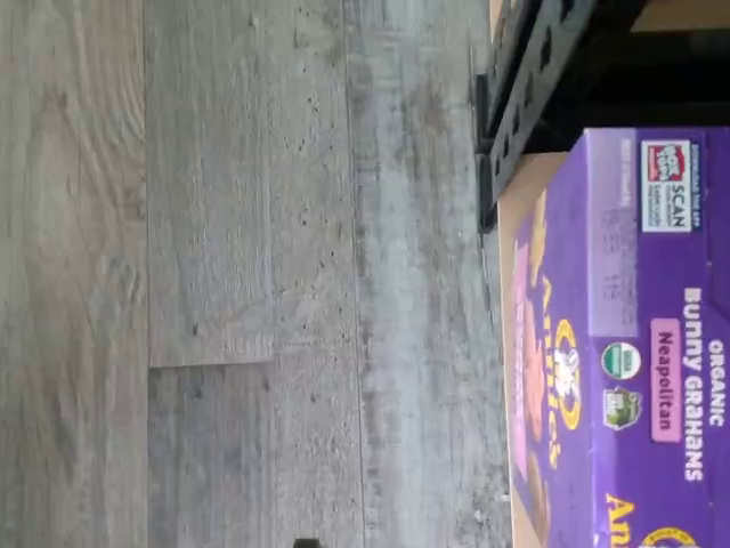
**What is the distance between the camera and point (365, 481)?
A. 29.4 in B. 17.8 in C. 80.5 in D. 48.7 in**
B

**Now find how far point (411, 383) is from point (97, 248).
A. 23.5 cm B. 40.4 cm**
A

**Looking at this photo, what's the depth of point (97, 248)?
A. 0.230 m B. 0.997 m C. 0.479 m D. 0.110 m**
C

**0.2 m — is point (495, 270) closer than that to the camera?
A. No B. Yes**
A

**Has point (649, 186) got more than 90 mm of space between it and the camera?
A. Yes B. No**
A

